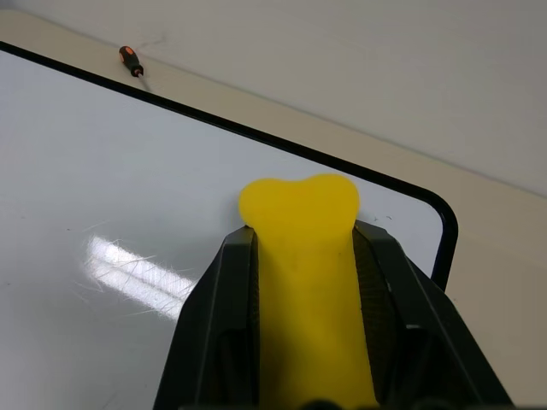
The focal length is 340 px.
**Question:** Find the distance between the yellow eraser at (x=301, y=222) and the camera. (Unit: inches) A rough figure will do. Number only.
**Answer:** 4

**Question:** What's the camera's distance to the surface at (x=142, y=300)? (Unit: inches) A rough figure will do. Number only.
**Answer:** 5

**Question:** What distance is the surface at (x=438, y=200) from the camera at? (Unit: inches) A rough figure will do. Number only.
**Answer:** 5

